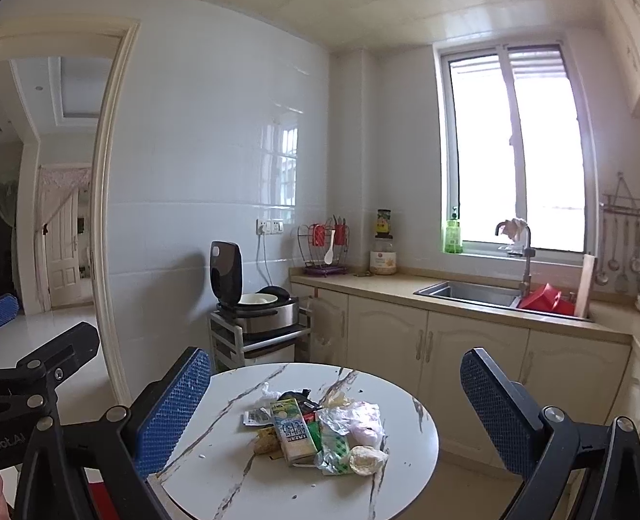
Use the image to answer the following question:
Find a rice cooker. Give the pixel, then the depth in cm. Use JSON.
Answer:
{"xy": [253, 306], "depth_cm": 126.5}

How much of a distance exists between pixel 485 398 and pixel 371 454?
0.409m

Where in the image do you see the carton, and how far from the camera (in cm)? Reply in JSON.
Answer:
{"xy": [293, 432], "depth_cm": 43.6}

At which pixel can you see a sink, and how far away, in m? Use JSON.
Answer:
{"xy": [477, 293], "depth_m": 1.385}

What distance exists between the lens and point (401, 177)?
1814 mm

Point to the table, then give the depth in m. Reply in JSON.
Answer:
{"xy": [288, 510], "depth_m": 0.311}

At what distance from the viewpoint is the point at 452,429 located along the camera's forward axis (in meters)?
1.075

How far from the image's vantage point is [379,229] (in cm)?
183.7

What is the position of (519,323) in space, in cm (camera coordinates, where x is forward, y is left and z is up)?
(89.0, -72.3, -22.8)

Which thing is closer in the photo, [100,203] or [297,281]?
[100,203]

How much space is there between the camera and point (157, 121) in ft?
3.739

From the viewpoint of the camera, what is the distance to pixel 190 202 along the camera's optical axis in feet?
4.276

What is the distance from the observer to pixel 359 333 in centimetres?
140.5

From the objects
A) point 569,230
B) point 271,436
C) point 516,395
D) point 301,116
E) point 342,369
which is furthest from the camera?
point 301,116

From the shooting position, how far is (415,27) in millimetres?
1412

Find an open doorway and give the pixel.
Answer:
(46, 225)

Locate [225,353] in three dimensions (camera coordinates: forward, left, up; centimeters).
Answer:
(129.5, 44.3, -43.2)

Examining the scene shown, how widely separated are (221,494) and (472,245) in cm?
172.6

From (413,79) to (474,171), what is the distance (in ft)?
2.510

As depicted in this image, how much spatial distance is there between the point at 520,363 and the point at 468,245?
0.902m

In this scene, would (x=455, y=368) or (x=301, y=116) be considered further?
(x=301, y=116)

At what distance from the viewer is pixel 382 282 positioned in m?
1.583
